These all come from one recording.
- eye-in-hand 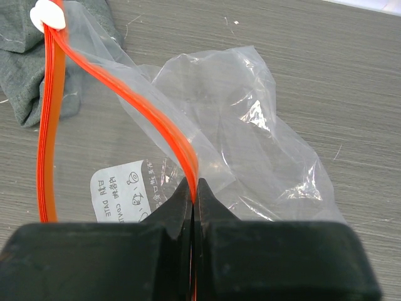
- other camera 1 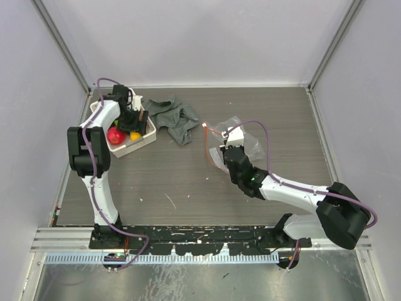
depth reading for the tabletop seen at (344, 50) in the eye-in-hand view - 41 cm.
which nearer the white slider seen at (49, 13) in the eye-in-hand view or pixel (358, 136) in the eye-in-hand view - The white slider seen at (49, 13) in the eye-in-hand view.
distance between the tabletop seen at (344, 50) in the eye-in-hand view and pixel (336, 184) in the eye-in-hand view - 24 cm.
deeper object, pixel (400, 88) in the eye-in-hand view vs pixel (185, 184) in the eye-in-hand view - Pixel (400, 88) in the eye-in-hand view.
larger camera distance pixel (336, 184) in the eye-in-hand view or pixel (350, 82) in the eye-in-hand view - Pixel (350, 82) in the eye-in-hand view.
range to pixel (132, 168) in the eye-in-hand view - 28 cm.
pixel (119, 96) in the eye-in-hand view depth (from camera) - 32 cm.
